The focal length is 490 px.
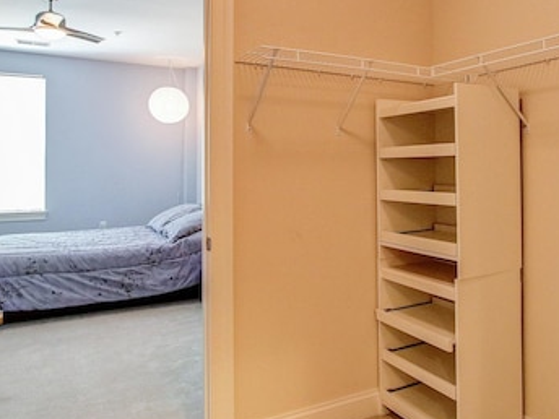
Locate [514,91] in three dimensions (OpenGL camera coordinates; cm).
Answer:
(104, 52, -200)

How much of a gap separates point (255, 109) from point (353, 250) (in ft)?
2.78

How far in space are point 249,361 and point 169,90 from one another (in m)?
3.37

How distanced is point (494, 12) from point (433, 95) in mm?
560

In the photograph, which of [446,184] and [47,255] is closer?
[446,184]

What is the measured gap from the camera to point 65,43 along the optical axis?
224 inches

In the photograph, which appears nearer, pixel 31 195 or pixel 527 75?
pixel 527 75

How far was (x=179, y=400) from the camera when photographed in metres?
3.02

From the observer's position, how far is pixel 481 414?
202cm

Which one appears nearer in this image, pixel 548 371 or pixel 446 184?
pixel 548 371

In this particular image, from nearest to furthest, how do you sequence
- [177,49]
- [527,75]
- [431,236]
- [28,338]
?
[527,75]
[431,236]
[28,338]
[177,49]

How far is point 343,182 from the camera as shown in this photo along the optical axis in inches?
94.9

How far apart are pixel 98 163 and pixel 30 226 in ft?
3.32

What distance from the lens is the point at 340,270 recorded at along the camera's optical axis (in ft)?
8.00

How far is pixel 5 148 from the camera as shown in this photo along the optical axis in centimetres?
622

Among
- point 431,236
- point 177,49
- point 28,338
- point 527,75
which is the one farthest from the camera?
point 177,49

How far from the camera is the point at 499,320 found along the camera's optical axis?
80.3 inches

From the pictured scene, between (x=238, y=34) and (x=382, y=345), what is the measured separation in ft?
5.43

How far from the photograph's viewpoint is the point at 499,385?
6.73 feet

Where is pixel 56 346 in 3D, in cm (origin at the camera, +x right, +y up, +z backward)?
(-159, -99, -413)

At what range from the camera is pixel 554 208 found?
1.92m

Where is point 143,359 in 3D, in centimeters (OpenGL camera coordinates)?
(-89, -101, -373)

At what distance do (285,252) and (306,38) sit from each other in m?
1.01
